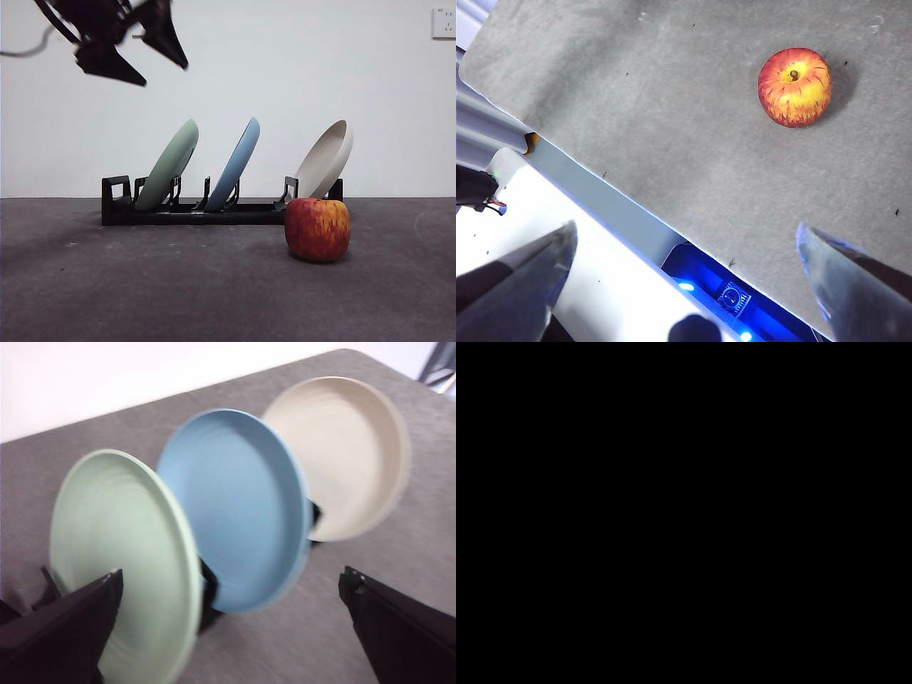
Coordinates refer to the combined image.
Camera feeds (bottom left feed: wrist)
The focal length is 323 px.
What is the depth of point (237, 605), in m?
0.326
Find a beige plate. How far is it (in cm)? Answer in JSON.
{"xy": [343, 456], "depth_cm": 41.7}
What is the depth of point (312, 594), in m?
0.106
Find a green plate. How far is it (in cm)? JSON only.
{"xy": [122, 557], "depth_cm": 29.4}
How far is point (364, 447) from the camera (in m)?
0.403
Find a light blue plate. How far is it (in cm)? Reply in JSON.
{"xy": [237, 509], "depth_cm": 34.1}
